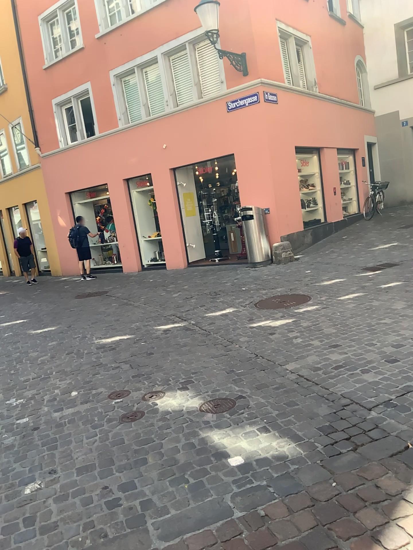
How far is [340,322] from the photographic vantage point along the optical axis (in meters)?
4.65

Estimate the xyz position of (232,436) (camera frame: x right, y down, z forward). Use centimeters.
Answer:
(15, 95, 268)

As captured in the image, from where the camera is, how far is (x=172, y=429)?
9.36 feet

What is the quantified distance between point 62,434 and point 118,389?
2.35ft

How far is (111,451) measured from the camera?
8.85 ft

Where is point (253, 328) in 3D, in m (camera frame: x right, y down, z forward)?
(0.50, 0.59, 4.91)

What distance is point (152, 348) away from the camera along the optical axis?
15.7 ft

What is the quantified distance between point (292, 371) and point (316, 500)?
1.58 metres

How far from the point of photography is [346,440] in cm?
248

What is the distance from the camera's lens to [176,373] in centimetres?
389

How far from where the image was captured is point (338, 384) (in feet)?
10.5

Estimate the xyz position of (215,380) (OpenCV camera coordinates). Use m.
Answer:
(0.06, 0.84, 3.62)

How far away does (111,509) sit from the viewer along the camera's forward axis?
2.16 metres

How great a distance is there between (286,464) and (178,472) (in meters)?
0.55

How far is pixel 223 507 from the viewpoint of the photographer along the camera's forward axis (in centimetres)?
206

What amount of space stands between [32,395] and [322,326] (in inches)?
109

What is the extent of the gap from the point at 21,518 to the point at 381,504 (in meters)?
1.67
